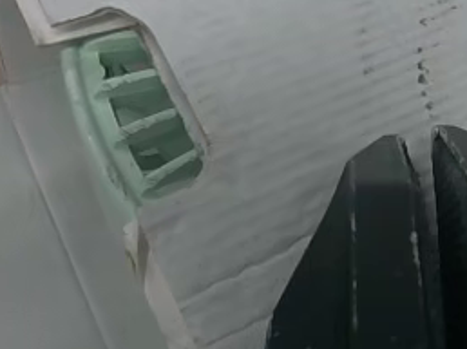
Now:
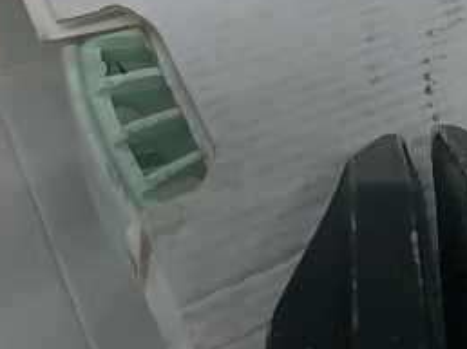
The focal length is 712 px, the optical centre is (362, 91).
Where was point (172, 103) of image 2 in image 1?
[169, 103]
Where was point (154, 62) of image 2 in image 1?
[150, 62]
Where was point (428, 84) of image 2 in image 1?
[421, 73]
